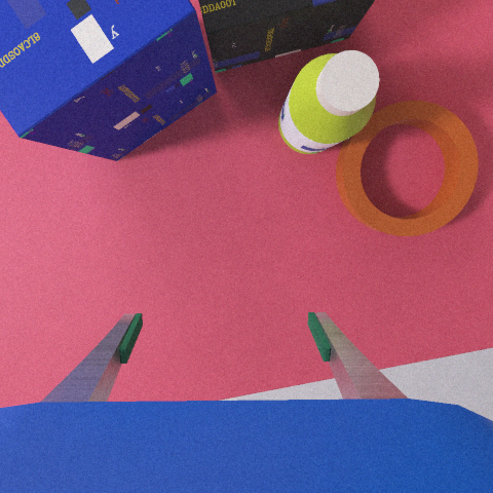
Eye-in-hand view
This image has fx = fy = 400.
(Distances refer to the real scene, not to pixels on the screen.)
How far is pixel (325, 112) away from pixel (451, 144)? 5.7 in.
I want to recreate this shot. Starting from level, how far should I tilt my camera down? 82 deg.
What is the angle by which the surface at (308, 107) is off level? 63 deg.
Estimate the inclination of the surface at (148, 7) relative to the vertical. 90 deg.
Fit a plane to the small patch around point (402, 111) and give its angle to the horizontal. 0 deg.
